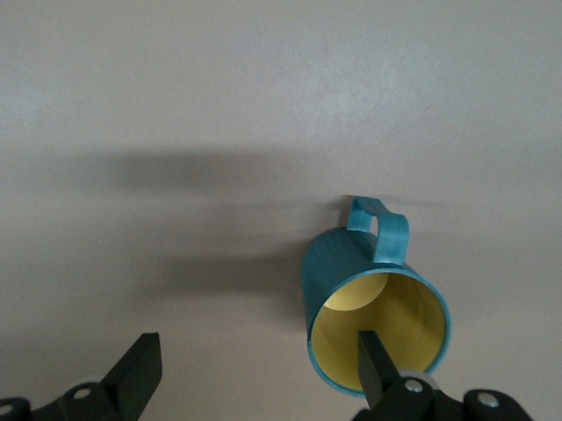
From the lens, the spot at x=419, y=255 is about 27 centimeters away.
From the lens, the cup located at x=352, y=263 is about 20 centimeters away.
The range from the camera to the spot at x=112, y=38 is 23 centimeters.
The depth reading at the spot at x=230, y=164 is 25 centimeters.
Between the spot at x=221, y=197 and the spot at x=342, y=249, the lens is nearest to the spot at x=342, y=249.
